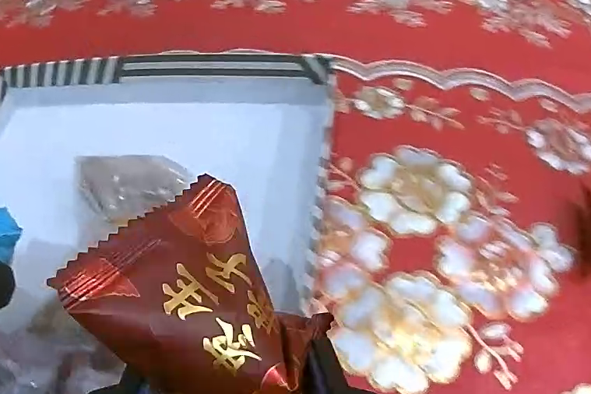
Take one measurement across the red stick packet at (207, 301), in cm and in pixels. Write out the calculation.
Real span ~ 5.2 cm
Opposite edges: (123, 227), (300, 383)
Span in the image = sqrt((300 - 123)**2 + (383 - 227)**2) = 236 px
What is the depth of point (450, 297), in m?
0.203
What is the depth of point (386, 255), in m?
0.219
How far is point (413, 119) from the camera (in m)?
0.258
